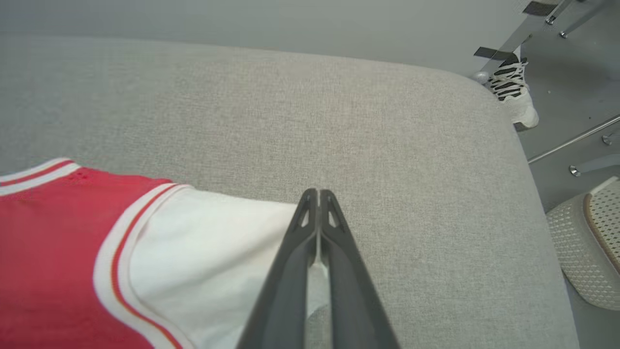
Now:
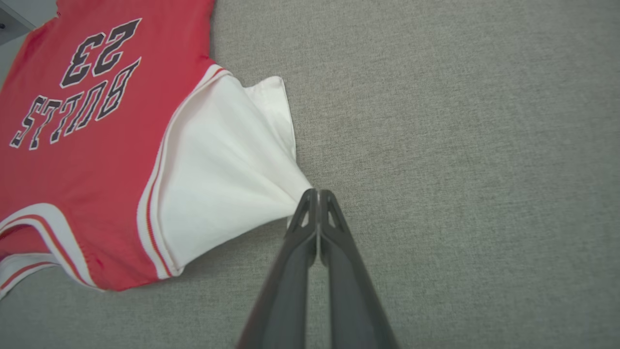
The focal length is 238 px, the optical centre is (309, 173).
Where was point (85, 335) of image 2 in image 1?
out of view
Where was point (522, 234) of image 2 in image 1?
out of view
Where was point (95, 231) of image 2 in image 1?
out of view
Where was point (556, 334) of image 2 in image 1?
out of view
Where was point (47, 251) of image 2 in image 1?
out of view
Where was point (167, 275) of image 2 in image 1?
out of view
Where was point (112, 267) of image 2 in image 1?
out of view
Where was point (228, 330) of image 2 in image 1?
out of view
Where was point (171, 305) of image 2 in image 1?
out of view
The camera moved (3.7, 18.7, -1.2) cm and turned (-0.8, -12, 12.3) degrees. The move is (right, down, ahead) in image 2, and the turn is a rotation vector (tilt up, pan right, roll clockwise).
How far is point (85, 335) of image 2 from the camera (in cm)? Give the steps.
In image 1: out of view, so can't triangulate
Depth by eye ≈ 16.2 cm
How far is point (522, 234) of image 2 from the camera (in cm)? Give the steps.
In image 1: out of view, so can't triangulate
Depth by eye ≈ 12.9 cm
